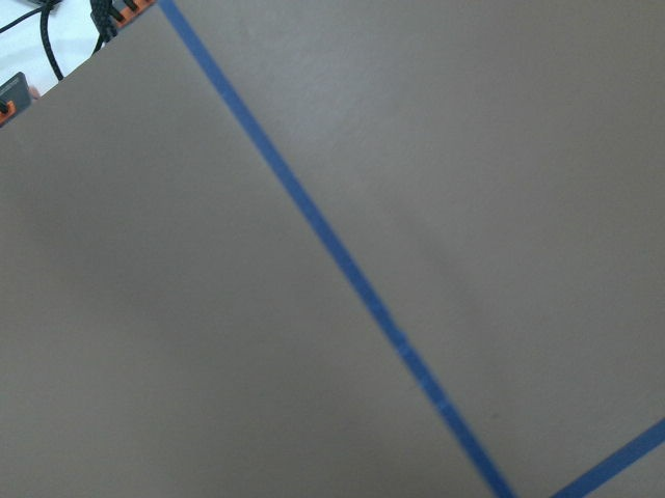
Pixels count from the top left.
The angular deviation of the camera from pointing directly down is 9°.
